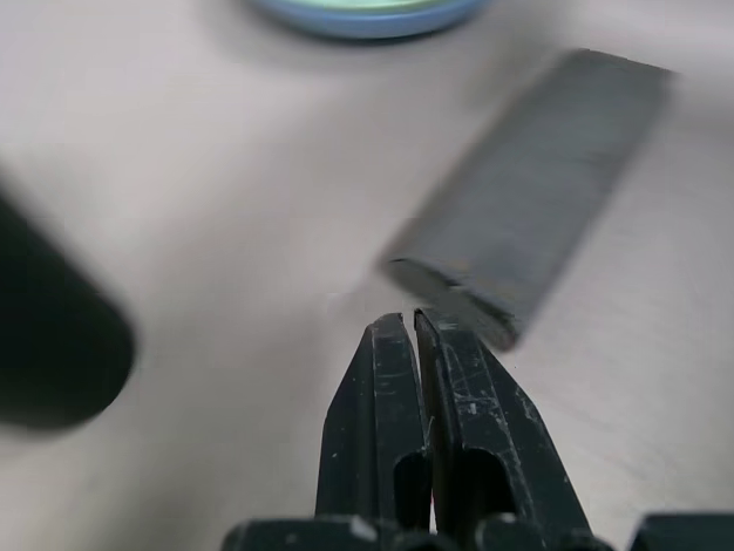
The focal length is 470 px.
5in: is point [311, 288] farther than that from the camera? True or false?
True.
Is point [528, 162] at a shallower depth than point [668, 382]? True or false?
False.
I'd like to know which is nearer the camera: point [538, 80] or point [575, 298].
Point [575, 298].
